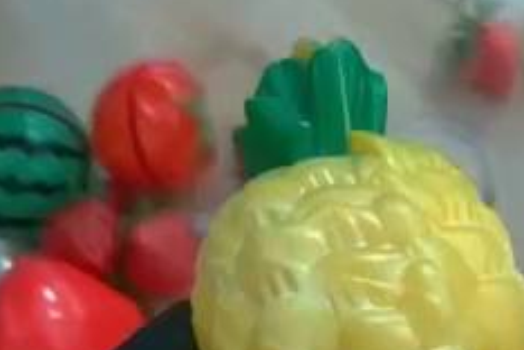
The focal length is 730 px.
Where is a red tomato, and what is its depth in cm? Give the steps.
Pixel: (148, 124)
Edges: (151, 61), (151, 194)
Span in pixels = 194 - 61 = 133 px
True span ≈ 5.4 cm
Distance = focal length * true span / span in pixels = 730 * 5.4 / 133 = 29.6 cm
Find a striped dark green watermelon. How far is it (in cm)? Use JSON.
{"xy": [10, 153], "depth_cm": 27.8}
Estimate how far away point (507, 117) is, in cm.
33.5
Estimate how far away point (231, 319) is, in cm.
8.4
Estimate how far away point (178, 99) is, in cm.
29.2
